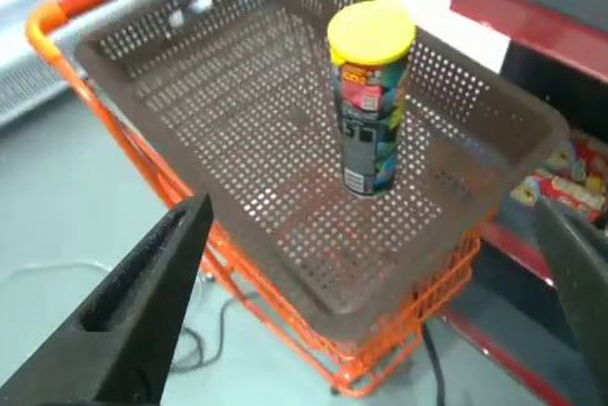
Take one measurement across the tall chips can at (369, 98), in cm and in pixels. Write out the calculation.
True size ~ 6.3 cm
Opposite edges: (336, 98), (405, 98)
Size in pixels = 405 - 336 = 69 px
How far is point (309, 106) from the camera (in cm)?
57.3
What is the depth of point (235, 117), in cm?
57.1
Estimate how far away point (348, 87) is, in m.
0.361
